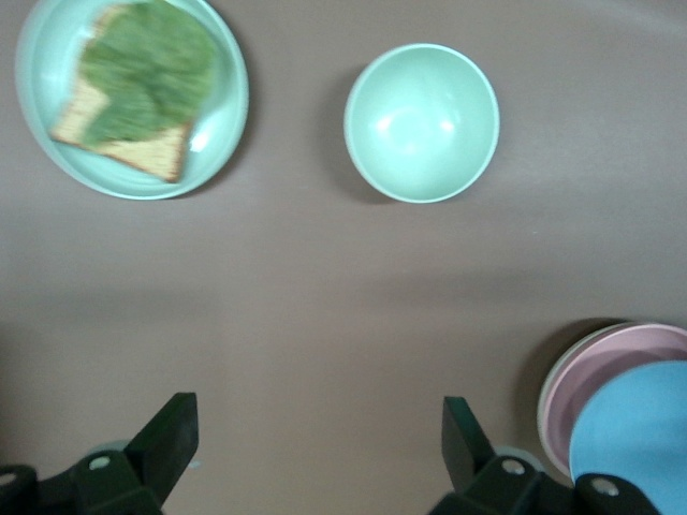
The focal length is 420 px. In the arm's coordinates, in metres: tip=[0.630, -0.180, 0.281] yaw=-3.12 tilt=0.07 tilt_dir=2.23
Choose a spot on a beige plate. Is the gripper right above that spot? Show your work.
Beige plate: at (559, 371)
Spot straight below the gripper: (326, 283)
Error right in the image ≈ 0.243 m
Error up in the image ≈ -0.096 m
Image right, in the arm's axes = (cos(yaw), sin(yaw)) = (cos(-3.12), sin(-3.12)) = (-1.000, -0.022)
Image up, in the arm's axes = (-sin(yaw), cos(yaw)) = (0.022, -1.000)
Move = error right × image right + error up × image up = 0.243 × (-1.000, -0.022) + (-0.096) × (0.022, -1.000) = (-0.245, 0.091) m
Target = tip + move = (0.630, -0.180) + (-0.245, 0.091) = (0.385, -0.089) m
Length of the move = √((-0.245)² + 0.091²) = 0.261 m
Lined up (within 0.02 m)? 0.261 ≥ 0.02, so no
